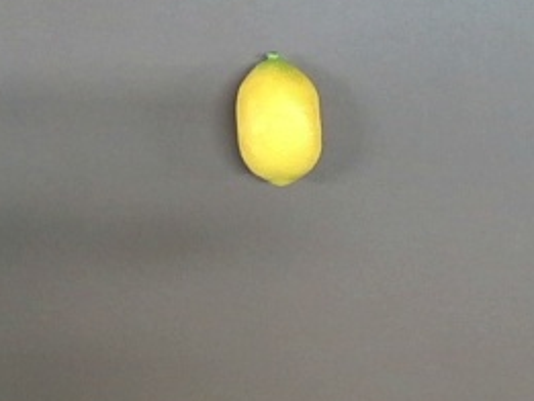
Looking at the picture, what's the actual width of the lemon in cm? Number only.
5.8
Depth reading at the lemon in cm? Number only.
53.0
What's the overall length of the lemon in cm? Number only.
9.1
